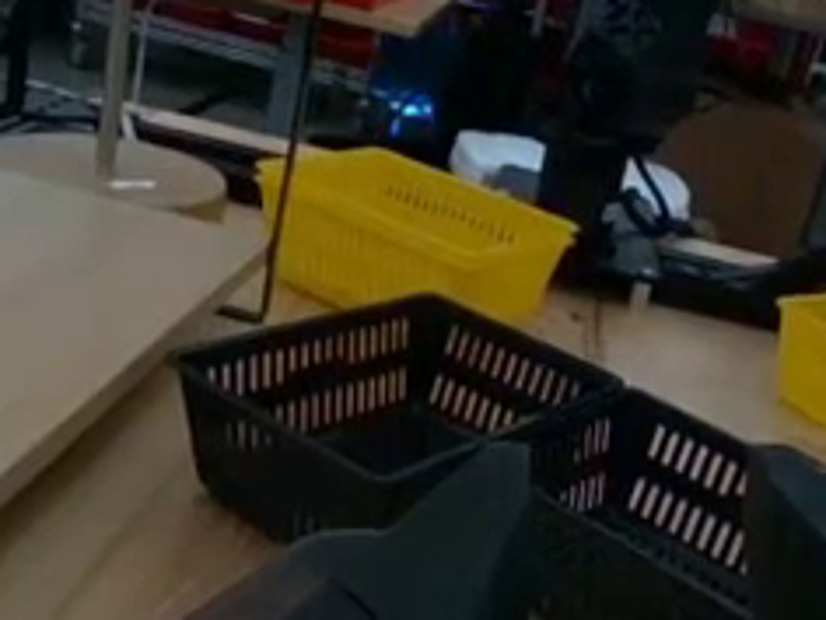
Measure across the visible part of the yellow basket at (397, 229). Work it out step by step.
Physical size ≈ 15.4 cm
Edge pixels: (287, 213), (555, 267)
Apparent size = sqrt((555 - 287)^2 + (267 - 213)^2) = 273 px
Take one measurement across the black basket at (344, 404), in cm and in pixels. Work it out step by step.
Physical size ≈ 17.4 cm
Edge pixels: (198, 455), (595, 369)
Apparent size = sqrt((595 - 198)^2 + (455 - 369)^2) = 406 px
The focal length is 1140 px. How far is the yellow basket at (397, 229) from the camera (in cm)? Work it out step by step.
Depth = focal length * physical size / apparent size = 1140 * 15.4 / 273 = 64.3 cm
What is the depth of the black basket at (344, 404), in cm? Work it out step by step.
Depth = focal length * physical size / apparent size = 1140 * 17.4 / 406 = 48.9 cm
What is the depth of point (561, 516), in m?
0.393
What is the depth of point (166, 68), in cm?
390.0
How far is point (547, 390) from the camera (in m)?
0.514
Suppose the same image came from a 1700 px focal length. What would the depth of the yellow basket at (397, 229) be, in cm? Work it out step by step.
Depth = focal length * physical size / apparent size = 1700 * 15.4 / 273 = 95.9 cm
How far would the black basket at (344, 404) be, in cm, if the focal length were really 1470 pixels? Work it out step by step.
Depth = focal length * physical size / apparent size = 1470 * 17.4 / 406 = 63.0 cm
